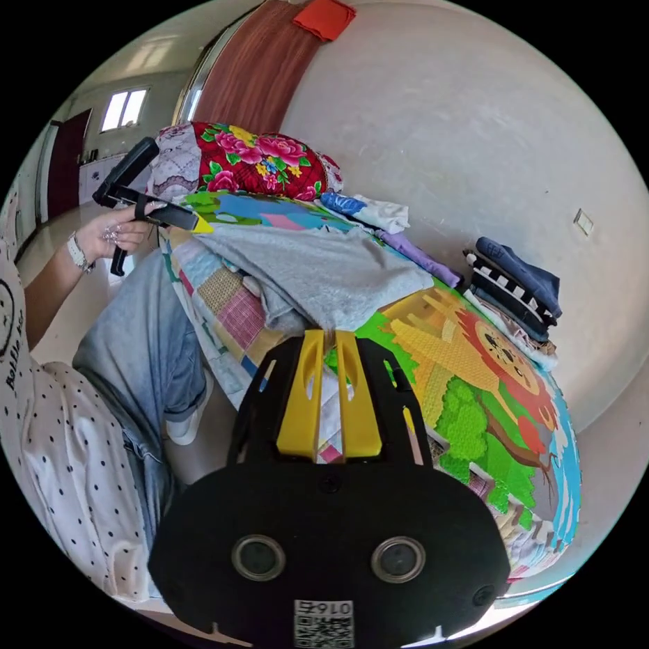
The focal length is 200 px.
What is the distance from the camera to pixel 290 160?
987 mm

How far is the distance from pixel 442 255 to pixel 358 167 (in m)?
0.925

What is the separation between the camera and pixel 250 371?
29.6cm

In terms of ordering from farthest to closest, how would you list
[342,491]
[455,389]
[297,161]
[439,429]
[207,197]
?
1. [297,161]
2. [207,197]
3. [455,389]
4. [439,429]
5. [342,491]

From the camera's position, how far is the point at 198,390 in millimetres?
692

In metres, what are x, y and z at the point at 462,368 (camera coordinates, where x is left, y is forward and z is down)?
(-0.268, 0.321, 0.082)

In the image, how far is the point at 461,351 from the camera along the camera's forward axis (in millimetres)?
370

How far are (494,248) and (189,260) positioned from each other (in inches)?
45.39

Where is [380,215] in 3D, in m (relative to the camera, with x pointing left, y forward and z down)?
(-0.294, 0.938, -0.583)

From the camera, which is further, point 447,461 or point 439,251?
point 439,251

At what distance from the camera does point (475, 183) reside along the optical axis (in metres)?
0.837

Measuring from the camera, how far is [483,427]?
0.219m

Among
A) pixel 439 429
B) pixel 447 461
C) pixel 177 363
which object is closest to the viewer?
pixel 447 461

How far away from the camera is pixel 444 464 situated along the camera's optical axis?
17.1 centimetres

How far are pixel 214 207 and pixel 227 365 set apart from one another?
1.838ft

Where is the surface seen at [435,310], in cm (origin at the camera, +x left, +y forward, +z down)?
(-30.1, 48.4, -4.0)

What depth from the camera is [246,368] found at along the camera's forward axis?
11.98 inches

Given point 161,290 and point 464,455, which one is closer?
point 464,455

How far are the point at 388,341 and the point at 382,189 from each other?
1396mm

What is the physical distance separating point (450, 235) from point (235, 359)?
1.411m

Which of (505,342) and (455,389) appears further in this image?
(505,342)

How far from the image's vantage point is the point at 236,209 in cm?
61.6

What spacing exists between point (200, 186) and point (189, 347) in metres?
0.696
